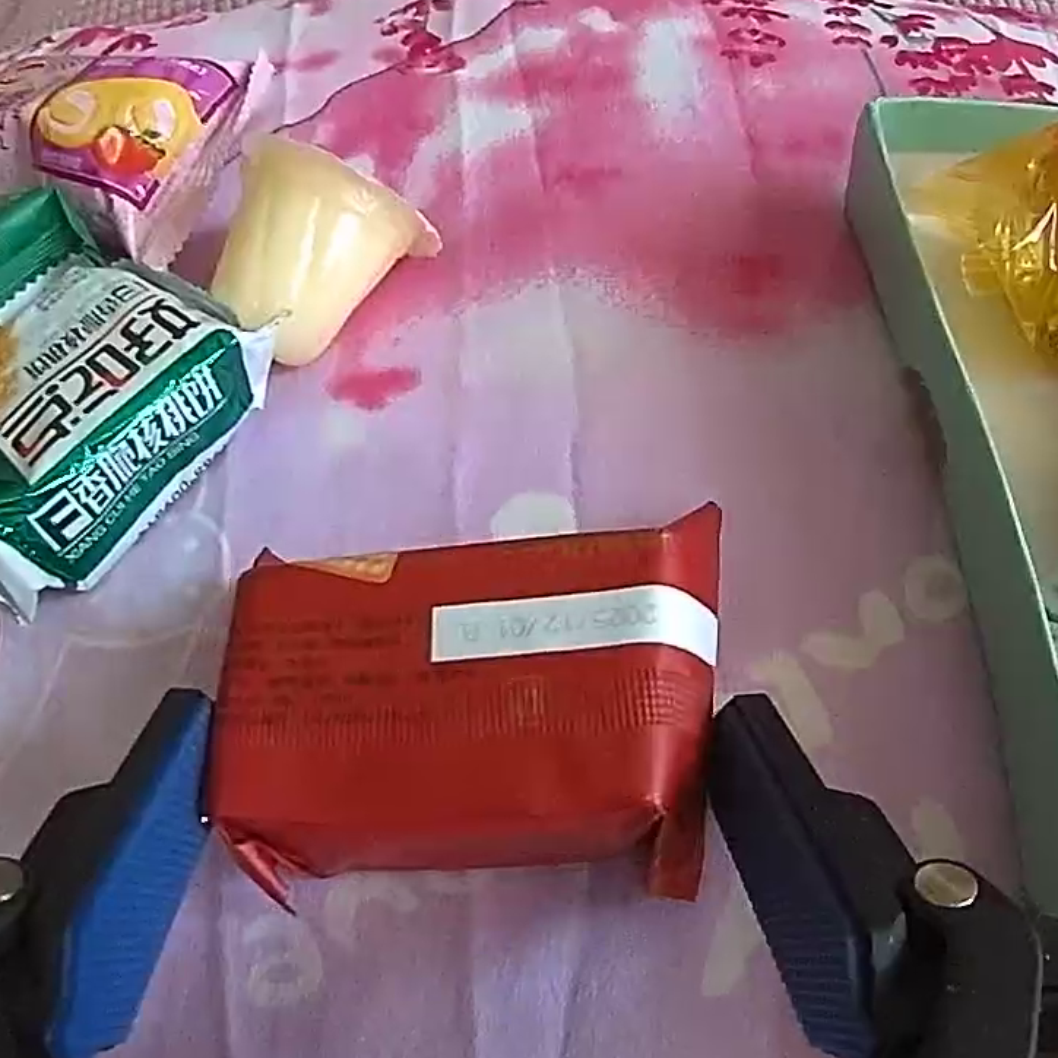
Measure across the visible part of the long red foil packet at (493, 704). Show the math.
True span ≈ 6.3 cm
Opposite edges: (217, 707), (712, 702)
Span in pixels = √((712 − 217)² + (707 − 702)²) = 495 px
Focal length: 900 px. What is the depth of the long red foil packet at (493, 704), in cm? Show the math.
Distance from the camera = focal length × true span ÷ span in pixels = 900 × 6.3 ÷ 495 = 11.5 cm
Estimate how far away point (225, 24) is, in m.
0.264
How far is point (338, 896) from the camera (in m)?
0.119
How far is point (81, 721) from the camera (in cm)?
13.8
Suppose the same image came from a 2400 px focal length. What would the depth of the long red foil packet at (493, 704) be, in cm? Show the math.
Distance from the camera = focal length × true span ÷ span in pixels = 2400 × 6.3 ÷ 495 = 30.5 cm
